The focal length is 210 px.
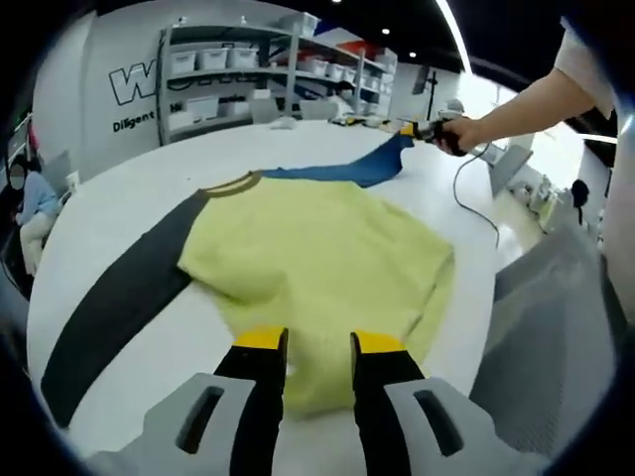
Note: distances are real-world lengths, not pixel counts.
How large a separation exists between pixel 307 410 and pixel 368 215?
278 mm

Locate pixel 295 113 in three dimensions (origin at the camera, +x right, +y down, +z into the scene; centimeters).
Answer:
(-34.5, -161.0, 239.6)

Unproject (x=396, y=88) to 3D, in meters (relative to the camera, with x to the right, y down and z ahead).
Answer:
(1.990, -3.948, 4.323)

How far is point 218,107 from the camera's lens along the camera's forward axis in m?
2.02

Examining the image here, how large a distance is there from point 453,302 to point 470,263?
99 mm

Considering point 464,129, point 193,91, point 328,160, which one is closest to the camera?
point 464,129

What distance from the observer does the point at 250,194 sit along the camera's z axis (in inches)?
13.50

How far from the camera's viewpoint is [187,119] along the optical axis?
4.814 feet

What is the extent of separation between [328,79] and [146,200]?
3.13 metres

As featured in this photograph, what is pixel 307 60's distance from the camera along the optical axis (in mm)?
2198

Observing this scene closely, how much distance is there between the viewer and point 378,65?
3002 mm

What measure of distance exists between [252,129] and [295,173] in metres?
0.70

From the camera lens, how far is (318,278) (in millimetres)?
213

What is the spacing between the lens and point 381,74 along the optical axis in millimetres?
3589

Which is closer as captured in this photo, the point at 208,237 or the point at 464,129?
the point at 208,237

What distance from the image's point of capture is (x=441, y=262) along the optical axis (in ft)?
0.77

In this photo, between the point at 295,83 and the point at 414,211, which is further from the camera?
the point at 295,83
